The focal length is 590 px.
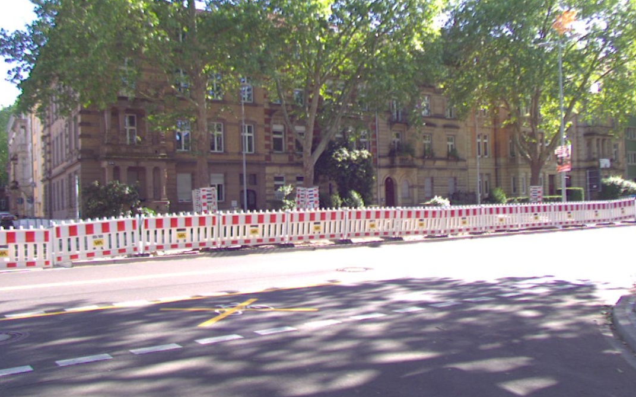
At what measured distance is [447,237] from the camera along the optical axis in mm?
21759

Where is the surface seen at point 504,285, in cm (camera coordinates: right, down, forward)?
(318, 145, 1020)

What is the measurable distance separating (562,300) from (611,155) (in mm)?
68470

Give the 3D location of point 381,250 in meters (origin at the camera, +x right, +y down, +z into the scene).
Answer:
(2.00, 1.58, 18.68)

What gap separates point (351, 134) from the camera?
141 feet

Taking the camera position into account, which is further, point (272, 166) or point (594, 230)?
point (272, 166)

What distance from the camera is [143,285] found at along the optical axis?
35.5 ft

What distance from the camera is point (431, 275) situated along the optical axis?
39.3 feet

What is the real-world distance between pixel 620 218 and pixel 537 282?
20390 millimetres

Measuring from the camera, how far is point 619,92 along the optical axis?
44.0 meters

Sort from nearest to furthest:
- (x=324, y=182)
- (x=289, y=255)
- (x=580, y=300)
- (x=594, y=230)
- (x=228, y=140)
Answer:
(x=580, y=300)
(x=289, y=255)
(x=594, y=230)
(x=228, y=140)
(x=324, y=182)

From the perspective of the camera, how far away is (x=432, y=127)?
5474 centimetres

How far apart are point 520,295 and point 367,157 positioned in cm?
3846

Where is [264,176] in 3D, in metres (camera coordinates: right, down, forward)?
(-4.02, -1.58, 44.48)

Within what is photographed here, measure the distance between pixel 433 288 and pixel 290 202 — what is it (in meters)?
33.0

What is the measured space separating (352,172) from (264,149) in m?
7.04

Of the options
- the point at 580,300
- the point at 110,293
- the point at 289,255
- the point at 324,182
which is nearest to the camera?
the point at 580,300

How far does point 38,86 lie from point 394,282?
25.3 m

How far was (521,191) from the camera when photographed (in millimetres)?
58811

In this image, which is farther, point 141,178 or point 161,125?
point 141,178

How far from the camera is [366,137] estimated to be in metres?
43.7

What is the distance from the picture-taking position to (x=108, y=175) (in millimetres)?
35439

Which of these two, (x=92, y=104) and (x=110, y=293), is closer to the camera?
(x=110, y=293)
